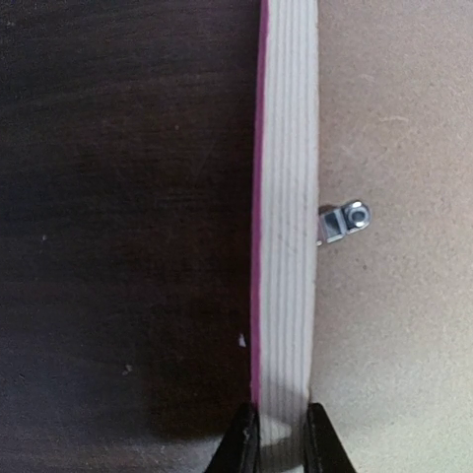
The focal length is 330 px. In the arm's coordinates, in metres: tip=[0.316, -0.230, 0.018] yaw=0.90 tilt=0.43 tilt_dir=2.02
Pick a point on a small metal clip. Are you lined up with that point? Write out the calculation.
Small metal clip: pixel (342, 221)
Going straight down, the gripper lands at: (276, 407)
Gap right in the image ≈ 0.019 m
Gap up in the image ≈ 0.060 m
Image right, in the arm's axes = (cos(yaw), sin(yaw)) = (cos(0.90), sin(0.90)) = (0.622, 0.783)
Image up, in the arm's axes = (-sin(yaw), cos(yaw)) = (-0.783, 0.622)
Move = gap right × image right + gap up × image up = 0.019 × (0.622, 0.783) + 0.060 × (-0.783, 0.622) = (-0.035, 0.052) m
Goal = tip + move = (0.316, -0.230) + (-0.035, 0.052) = (0.281, -0.178) m
Length of the move = √((-0.035)² + 0.052²) = 0.063 m
Lined up (within 0.02 m)? 0.063 ≥ 0.02, so no
